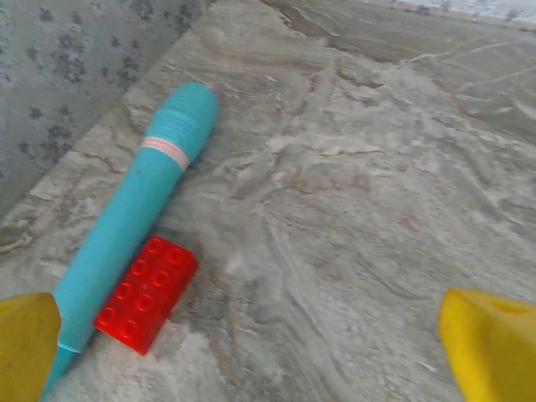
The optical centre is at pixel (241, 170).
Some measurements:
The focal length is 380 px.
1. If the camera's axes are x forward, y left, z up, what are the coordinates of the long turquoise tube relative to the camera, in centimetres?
(24.4, 6.7, -3.2)
